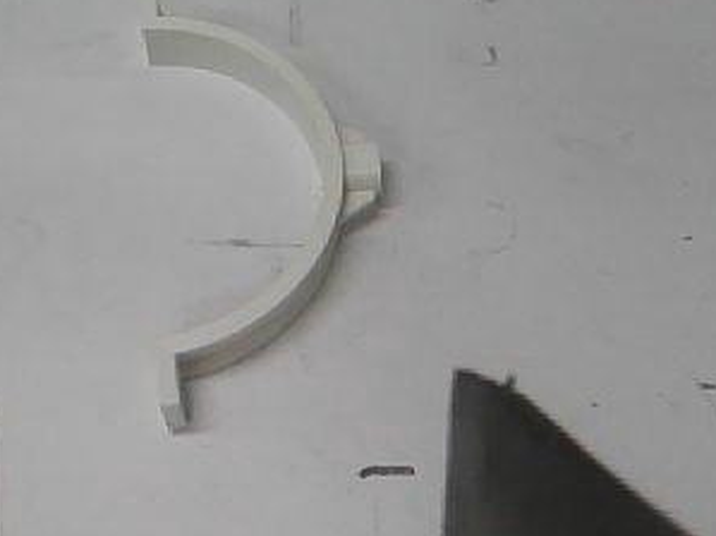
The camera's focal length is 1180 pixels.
depth of pixel column 49, row 333
[1] 7 inches
[2] 4 inches
[3] 14 inches
[4] 2 inches
-> 3
For this image, determine the depth of pixel column 444, row 300.
[1] 26 inches
[2] 46 inches
[3] 14 inches
[4] 8 inches
-> 3
does pixel column 243, row 336 sit closer to the lens than pixel column 571, row 49 does
[1] Yes
[2] No
-> 1
Please report the distance between the lens and pixel column 647, row 137.
[1] 33 inches
[2] 15 inches
[3] 7 inches
[4] 3 inches
-> 2
Less than 8 inches from the camera: is that where pixel column 192, row 94 is?
[1] Yes
[2] No
-> 2
Estimate depth: pixel column 37, row 343.
[1] 14 inches
[2] 8 inches
-> 1
Estimate how far pixel column 49, row 333 lies from pixel column 647, row 137 in the physical scene.
[1] 16 inches
[2] 8 inches
[3] 70 inches
[4] 34 inches
-> 2
